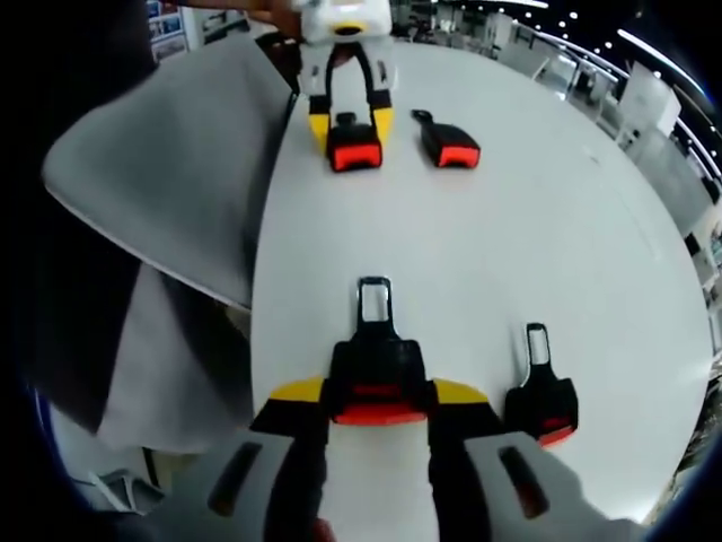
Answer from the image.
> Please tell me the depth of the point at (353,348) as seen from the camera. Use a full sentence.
The estimated depth of the point at (353,348) from the camera is 12.6 cm.
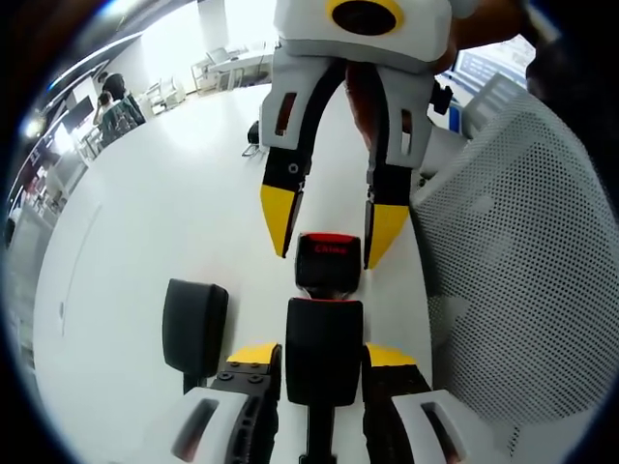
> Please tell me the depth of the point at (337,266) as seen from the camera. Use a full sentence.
The estimated depth of the point at (337,266) from the camera is 14.5 cm.
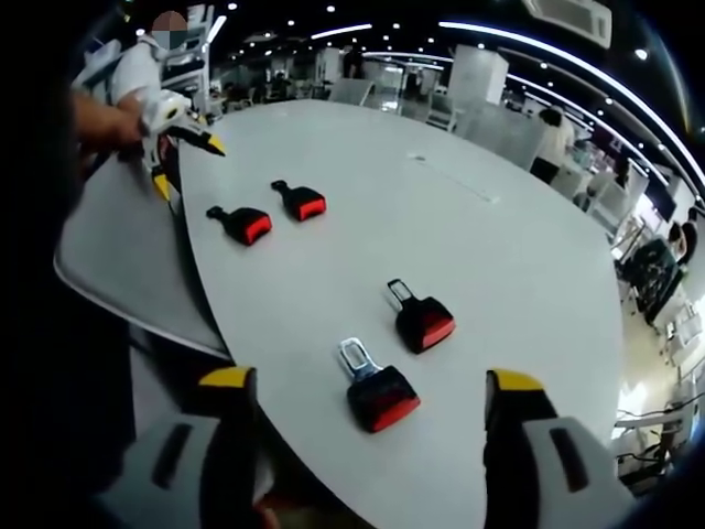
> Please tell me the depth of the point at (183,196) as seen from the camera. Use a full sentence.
The estimated depth of the point at (183,196) from the camera is 39.1 cm.
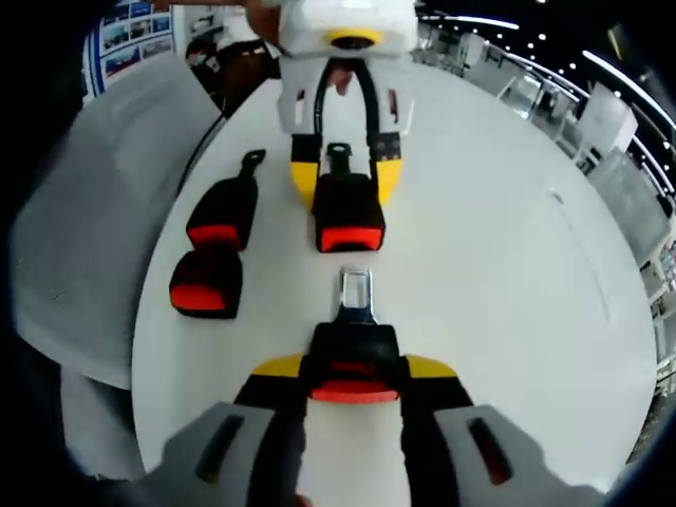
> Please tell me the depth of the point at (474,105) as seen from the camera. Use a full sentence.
The estimated depth of the point at (474,105) from the camera is 52.6 cm.
